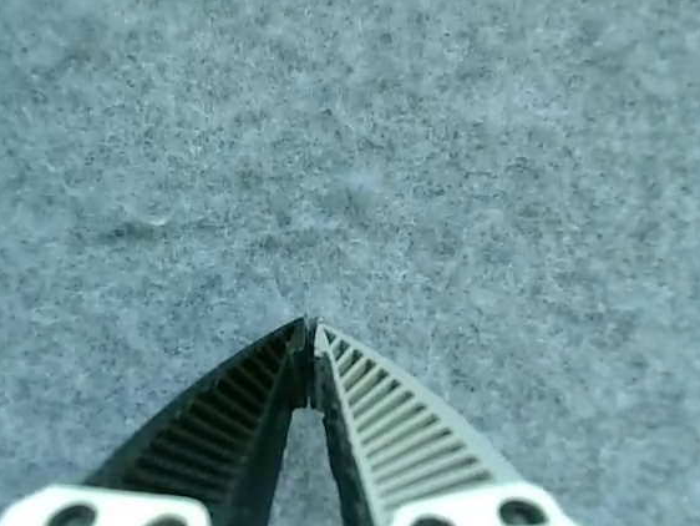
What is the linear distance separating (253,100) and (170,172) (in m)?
0.027

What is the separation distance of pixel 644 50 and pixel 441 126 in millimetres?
52

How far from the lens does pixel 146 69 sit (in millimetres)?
135

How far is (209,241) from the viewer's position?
0.437ft

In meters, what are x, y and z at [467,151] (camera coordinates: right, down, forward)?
(0.028, -0.027, 0.135)

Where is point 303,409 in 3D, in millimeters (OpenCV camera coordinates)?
(-11, 35, 133)

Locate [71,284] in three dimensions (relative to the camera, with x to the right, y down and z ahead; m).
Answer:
(-0.066, 0.005, 0.132)

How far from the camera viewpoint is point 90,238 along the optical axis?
13.3 cm

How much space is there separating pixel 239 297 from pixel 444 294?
0.159 feet

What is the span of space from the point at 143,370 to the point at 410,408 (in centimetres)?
6.9

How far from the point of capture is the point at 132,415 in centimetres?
13.1

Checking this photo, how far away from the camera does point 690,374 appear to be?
0.441 ft

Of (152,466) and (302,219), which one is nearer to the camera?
(152,466)

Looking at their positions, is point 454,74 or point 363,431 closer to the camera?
point 363,431

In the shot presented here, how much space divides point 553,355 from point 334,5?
9.8 cm

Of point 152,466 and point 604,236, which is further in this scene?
point 604,236

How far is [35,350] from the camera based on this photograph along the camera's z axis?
0.131m

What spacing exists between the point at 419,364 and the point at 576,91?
0.075m

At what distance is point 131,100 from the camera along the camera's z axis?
5.29 inches

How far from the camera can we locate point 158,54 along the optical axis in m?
0.135

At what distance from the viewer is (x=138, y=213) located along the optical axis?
0.133m
